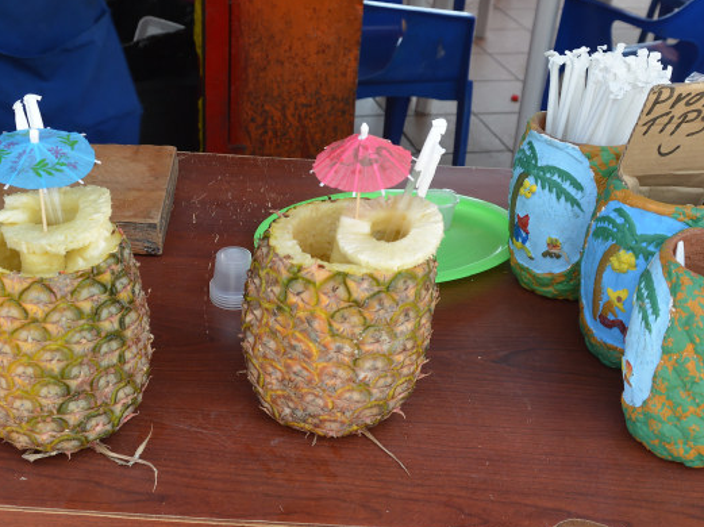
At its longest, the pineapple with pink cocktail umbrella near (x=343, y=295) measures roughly 0.191 m.
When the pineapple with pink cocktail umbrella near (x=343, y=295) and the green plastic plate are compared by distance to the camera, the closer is the pineapple with pink cocktail umbrella.
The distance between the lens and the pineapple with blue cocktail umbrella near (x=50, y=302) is 0.673 m.
